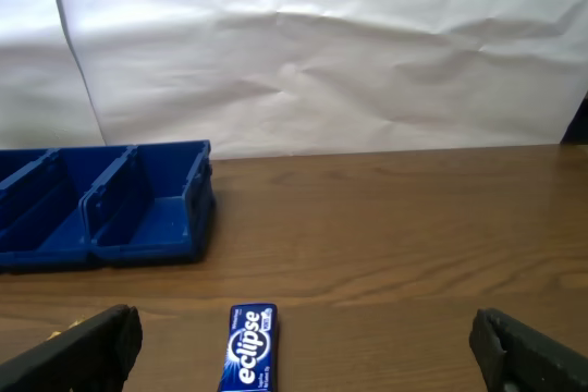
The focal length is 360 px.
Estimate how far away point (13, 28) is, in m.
0.488
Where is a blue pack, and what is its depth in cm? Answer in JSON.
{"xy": [249, 375], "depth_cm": 24.0}
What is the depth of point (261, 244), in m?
0.411
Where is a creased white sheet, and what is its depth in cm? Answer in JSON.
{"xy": [26, 107], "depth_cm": 54.5}
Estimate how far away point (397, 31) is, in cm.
53.6
